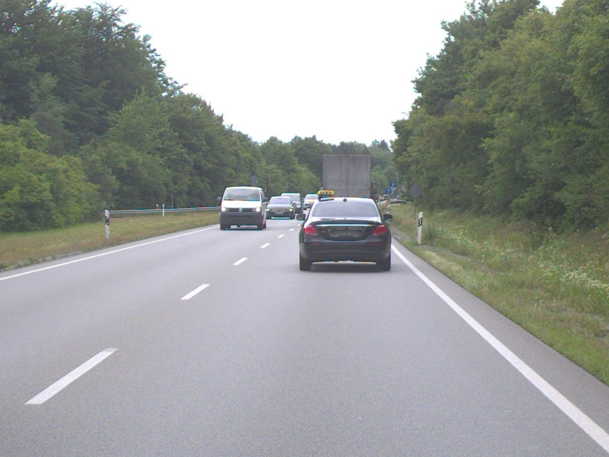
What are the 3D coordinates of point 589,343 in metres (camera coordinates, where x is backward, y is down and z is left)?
(-16.76, 1.14, -2.85)

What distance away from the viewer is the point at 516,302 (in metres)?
23.6

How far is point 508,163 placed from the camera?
6843 centimetres

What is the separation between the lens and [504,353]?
642 inches

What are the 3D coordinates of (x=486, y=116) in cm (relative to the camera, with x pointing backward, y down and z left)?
(-6867, -458, -745)

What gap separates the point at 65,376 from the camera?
46.1 ft

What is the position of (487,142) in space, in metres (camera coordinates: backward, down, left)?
(-68.66, -3.49, -7.48)

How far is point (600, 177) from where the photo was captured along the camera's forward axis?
137 feet

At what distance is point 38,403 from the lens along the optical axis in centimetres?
1226

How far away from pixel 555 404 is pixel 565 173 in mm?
36089

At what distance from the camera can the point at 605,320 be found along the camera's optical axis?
19777 mm

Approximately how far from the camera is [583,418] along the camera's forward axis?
1152cm

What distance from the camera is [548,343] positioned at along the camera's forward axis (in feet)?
56.7

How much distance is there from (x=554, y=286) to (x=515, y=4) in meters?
52.1

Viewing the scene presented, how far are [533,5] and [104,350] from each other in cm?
6410
